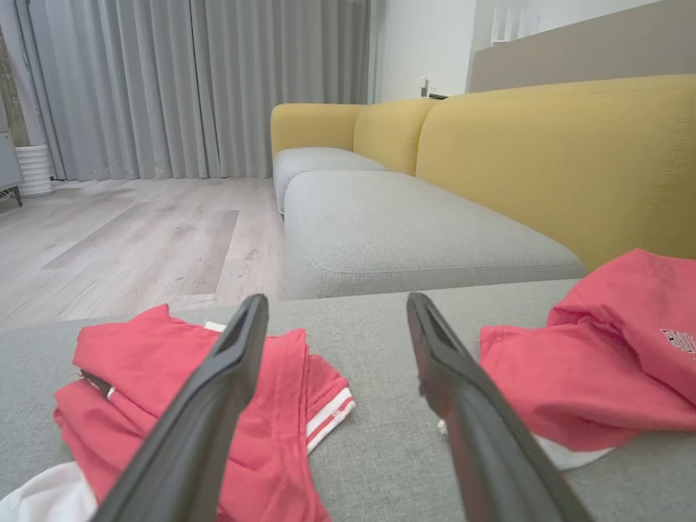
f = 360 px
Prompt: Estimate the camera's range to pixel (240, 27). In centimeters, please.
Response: Somewhere near 308.3 cm.

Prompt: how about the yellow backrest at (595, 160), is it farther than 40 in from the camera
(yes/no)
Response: no

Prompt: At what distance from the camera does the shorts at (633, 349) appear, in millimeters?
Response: It's roughly 267 mm from the lens.

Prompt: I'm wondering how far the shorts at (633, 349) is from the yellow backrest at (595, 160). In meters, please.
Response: Just about 0.638 m.

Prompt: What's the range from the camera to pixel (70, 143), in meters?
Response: Around 3.072 m.

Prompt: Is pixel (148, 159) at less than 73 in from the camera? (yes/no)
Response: no

